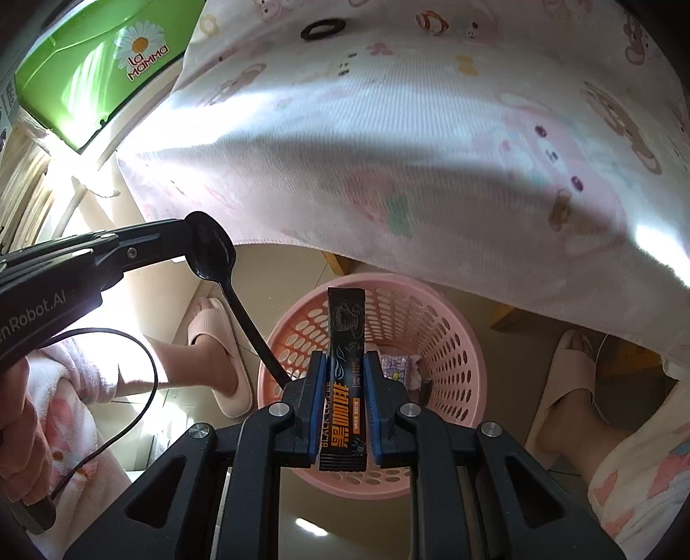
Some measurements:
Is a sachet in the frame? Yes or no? Yes
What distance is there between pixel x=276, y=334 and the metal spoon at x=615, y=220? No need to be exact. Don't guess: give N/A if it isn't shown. N/A
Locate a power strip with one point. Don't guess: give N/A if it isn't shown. N/A
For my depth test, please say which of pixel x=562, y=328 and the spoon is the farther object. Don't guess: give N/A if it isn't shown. Pixel x=562, y=328
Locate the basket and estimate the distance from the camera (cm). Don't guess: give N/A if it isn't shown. x=449, y=345, 30 centimetres
